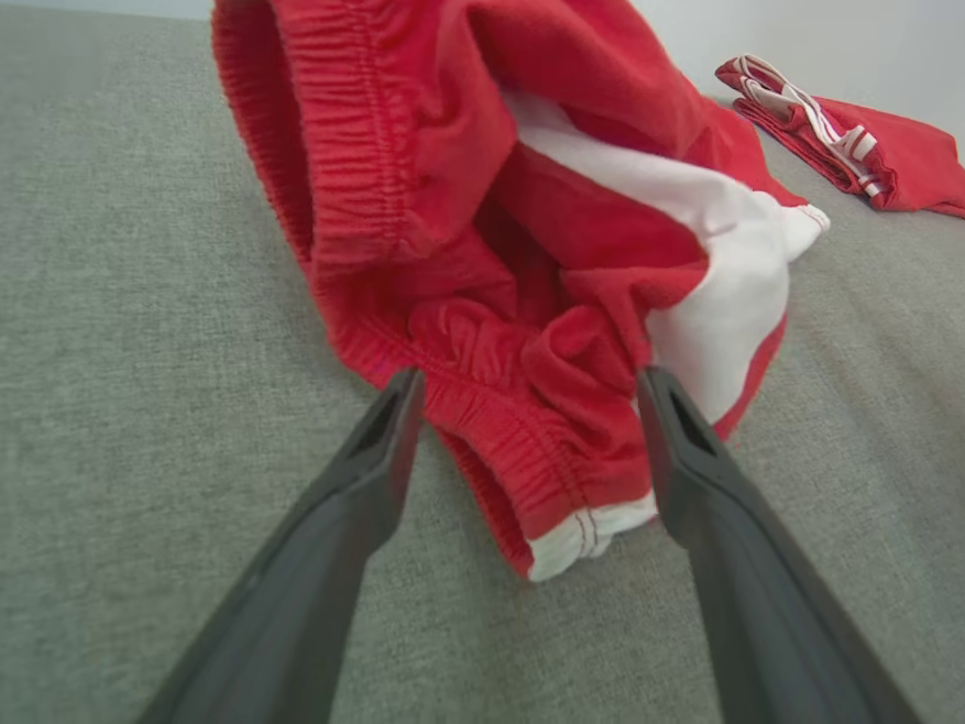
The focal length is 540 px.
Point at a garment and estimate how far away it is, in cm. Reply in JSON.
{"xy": [546, 227], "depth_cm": 15.3}
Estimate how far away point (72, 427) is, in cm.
12.1
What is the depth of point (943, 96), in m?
0.880
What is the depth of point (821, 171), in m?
0.401
